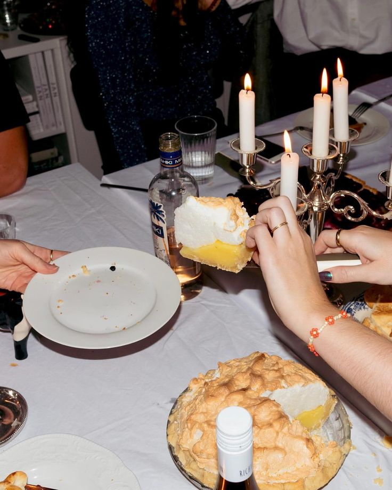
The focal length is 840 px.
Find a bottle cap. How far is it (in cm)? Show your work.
Position in the image: (234, 429)
Opposite edges: (234, 406), (234, 452)
Size in pixels = 452 − 406 = 46 px
Actual size ≈ 3.9 cm
Depth = focal length × actual size / size in pixels = 840 × 3.9 / 46 = 71.2 cm
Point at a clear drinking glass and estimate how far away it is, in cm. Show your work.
Position in the image: (198, 146)
Opposite edges: (194, 115), (203, 183)
Size in pixels = √((203 − 194)² + (183 − 115)²) = 69 px
Actual size ≈ 11.5 cm
Depth = focal length × actual size / size in pixels = 840 × 11.5 / 69 = 140.0 cm
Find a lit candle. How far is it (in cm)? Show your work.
Position in the image: (321, 120)
Opposite edges: (319, 157), (324, 68)
Size in pixels = √((324 − 319)² + (157 − 68)²) = 89 px
Actual size ≈ 10.6 cm
Depth = focal length × actual size / size in pixels = 840 × 10.6 / 89 = 100.0 cm
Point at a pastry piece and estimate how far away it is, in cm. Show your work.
Position in the image: (213, 232)
Opposite edges: (180, 205), (248, 260)
Size in pixels = √((248 − 180)² + (260 − 205)²) = 87 px
Actual size ≈ 10.7 cm
Depth = focal length × actual size / size in pixels = 840 × 10.7 / 87 = 103.3 cm
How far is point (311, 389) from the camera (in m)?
0.91
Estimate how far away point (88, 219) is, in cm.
134.2
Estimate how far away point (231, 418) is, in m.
0.71
